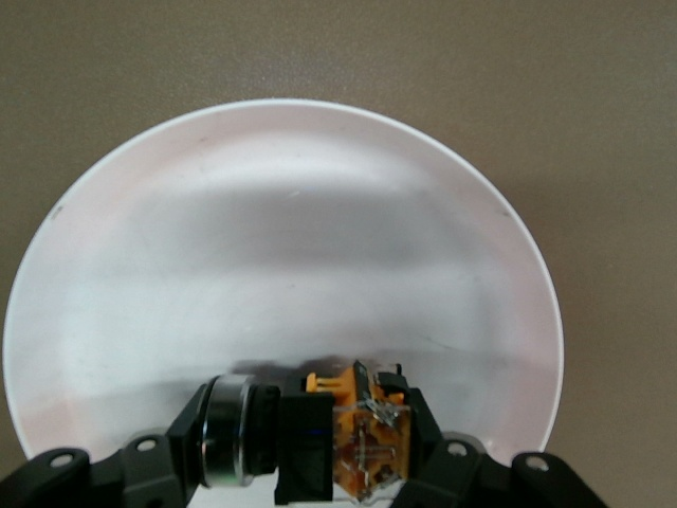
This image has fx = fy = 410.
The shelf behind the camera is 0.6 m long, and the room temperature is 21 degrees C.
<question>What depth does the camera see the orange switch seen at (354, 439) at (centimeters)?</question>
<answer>11.9</answer>
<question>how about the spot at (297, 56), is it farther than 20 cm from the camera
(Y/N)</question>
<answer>N.</answer>
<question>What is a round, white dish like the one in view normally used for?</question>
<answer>It is normally used for holding or serving food.</answer>
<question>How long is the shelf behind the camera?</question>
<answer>0.6 m</answer>
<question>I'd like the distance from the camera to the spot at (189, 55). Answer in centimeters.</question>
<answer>13.0</answer>
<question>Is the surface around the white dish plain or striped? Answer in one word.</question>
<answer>Plain</answer>
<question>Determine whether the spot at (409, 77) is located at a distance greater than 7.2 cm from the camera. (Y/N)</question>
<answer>Y.</answer>
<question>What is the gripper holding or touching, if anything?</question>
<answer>It is holding a part with a black body, a silver-ringed round end and a clear and orange section.</answer>
